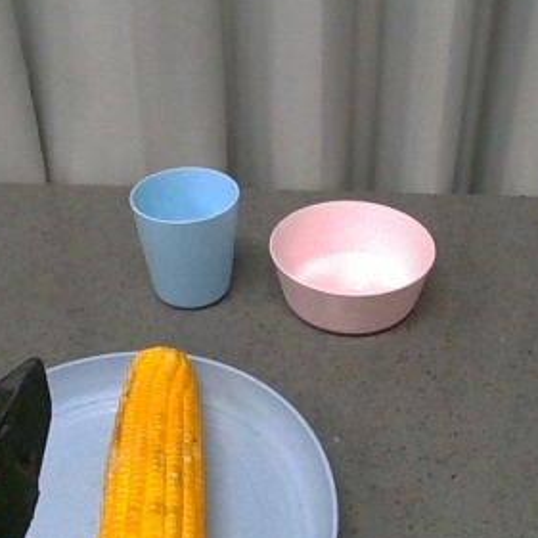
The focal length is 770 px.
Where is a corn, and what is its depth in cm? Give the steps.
Position in the image: (154, 508)
Edges: (106, 484), (203, 484)
Apparent size = 203 − 106 = 97 px
Physical size ≈ 4.8 cm
Distance from the camera = focal length × physical size ÷ apparent size = 770 × 4.8 ÷ 97 = 38.1 cm
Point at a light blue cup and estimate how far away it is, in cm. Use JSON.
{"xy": [203, 224], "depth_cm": 51.8}
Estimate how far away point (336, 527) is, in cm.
37.1
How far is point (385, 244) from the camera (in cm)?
60.1
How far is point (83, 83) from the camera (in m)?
0.682
